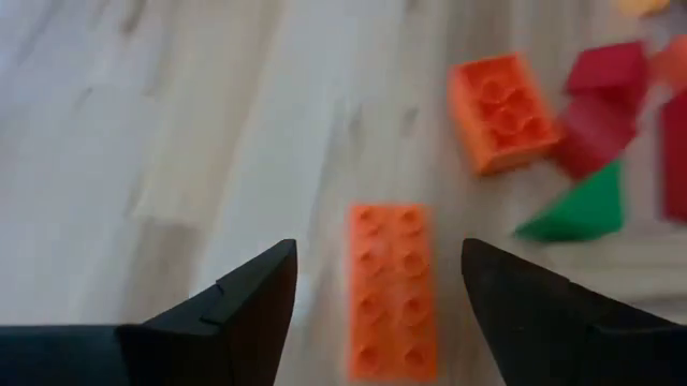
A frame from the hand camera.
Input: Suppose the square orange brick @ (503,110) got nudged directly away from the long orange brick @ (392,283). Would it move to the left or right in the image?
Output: Right.
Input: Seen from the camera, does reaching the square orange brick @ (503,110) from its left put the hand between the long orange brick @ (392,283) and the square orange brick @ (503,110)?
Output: Yes.
